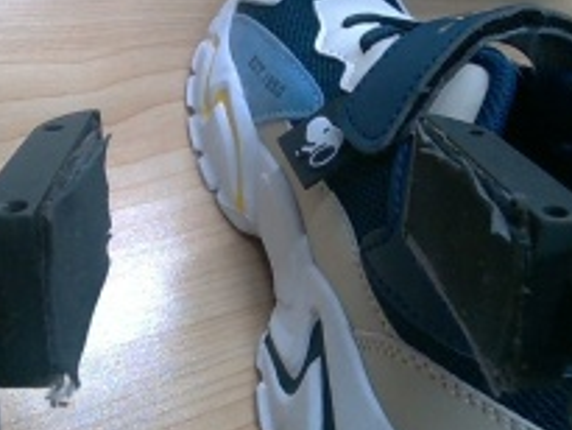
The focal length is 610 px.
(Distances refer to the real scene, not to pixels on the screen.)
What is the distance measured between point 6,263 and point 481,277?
6.4cm

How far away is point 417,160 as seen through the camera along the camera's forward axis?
4.14 inches

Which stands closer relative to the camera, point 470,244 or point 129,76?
point 470,244

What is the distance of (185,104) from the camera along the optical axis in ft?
0.697

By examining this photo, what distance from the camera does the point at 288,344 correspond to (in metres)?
0.164

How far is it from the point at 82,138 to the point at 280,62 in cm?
9.9

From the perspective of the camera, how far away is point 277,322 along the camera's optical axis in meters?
0.172

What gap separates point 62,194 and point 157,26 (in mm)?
165

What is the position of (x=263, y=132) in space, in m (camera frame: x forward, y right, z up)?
(0.180, -0.007, 0.025)

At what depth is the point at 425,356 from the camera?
0.400ft

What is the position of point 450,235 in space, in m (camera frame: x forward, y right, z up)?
(0.097, 0.025, -0.003)

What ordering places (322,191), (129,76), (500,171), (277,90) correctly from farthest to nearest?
1. (129,76)
2. (277,90)
3. (322,191)
4. (500,171)

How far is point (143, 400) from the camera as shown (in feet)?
0.504

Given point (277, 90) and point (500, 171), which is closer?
point (500, 171)

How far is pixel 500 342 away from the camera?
0.282ft

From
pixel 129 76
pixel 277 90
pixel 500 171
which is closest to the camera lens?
pixel 500 171

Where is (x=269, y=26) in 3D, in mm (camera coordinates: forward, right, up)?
(194, -6, 61)

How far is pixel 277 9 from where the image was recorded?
0.197m

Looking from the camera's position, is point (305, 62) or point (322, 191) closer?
point (322, 191)

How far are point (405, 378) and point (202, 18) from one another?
169 mm

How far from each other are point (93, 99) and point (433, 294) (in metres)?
0.130

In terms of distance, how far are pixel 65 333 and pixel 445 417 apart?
0.081 metres

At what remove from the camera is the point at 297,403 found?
0.508 ft
